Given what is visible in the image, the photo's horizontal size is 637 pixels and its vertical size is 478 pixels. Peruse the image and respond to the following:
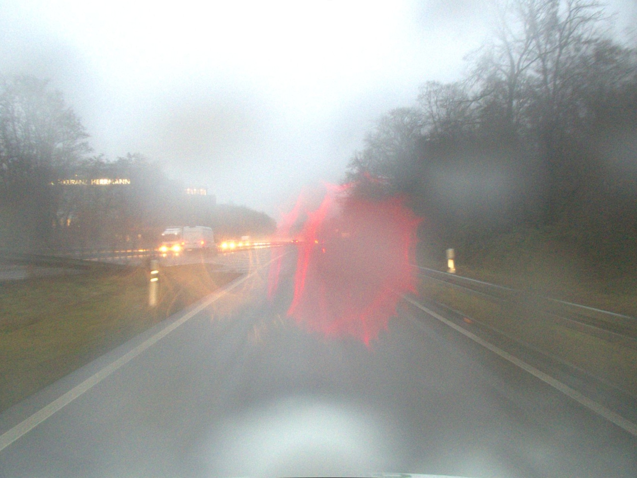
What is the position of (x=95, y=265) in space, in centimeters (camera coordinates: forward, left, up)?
(2148, 741, -85)

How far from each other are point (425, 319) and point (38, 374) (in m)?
9.60

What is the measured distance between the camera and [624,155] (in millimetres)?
19561

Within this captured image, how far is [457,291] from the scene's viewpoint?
14918 mm

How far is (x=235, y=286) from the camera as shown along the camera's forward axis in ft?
68.3

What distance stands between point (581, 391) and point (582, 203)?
19.1 metres

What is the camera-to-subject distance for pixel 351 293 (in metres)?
26.9

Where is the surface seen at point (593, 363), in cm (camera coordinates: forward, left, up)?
(767, -329, -142)

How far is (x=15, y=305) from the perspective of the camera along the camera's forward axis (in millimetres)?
14653

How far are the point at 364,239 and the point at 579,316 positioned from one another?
1920cm

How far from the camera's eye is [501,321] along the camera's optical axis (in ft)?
38.1

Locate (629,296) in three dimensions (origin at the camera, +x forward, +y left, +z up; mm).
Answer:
(16096, -7841, -1371)

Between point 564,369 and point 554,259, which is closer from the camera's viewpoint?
point 564,369

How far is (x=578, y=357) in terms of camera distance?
8.04m

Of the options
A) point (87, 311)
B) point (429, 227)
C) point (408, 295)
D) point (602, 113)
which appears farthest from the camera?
point (602, 113)

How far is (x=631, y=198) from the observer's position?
1875 cm

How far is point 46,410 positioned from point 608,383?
18.6ft

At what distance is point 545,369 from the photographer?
25.4 ft

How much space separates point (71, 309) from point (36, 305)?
1788 millimetres

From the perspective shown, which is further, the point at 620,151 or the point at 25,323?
the point at 620,151

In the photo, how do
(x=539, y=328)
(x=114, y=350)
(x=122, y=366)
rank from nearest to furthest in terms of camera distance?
1. (x=122, y=366)
2. (x=114, y=350)
3. (x=539, y=328)

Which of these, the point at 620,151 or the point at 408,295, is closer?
the point at 408,295

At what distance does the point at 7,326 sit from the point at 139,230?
3.59 m
